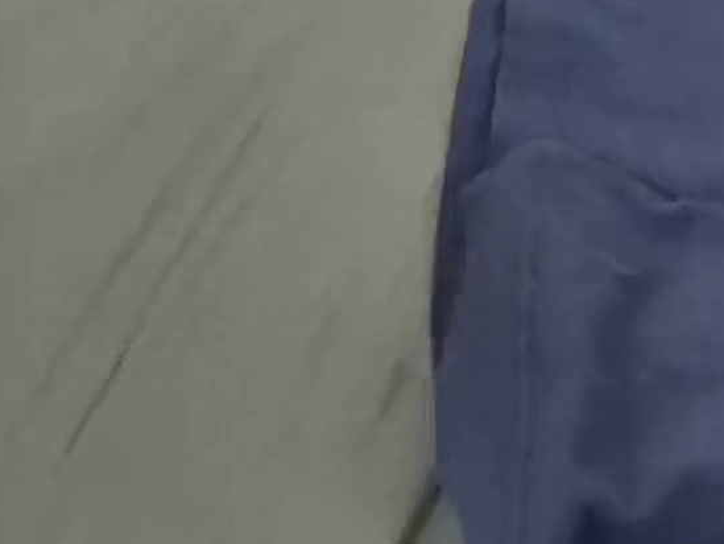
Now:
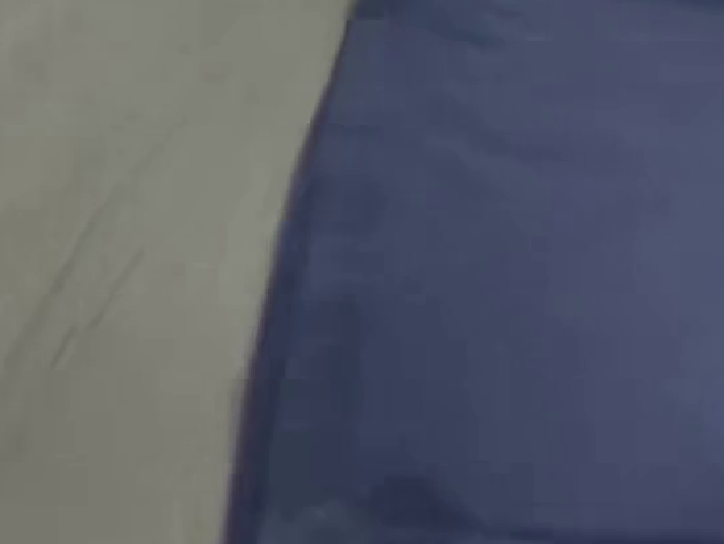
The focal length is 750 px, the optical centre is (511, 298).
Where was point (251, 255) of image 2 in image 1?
[395, 161]
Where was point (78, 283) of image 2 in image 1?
[168, 188]
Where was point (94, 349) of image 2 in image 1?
[186, 271]
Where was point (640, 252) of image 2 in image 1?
out of view
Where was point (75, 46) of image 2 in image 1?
out of view
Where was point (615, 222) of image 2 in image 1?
out of view
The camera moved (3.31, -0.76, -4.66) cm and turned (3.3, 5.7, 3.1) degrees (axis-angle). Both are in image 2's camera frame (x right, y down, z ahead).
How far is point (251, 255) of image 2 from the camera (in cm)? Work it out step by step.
In image 1: (395, 161)
Lens distortion: too large to triangulate
Depth ~ 22.3 cm
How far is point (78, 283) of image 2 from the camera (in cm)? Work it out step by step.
In image 1: (168, 188)
Lens distortion: too large to triangulate
Depth ~ 21.2 cm
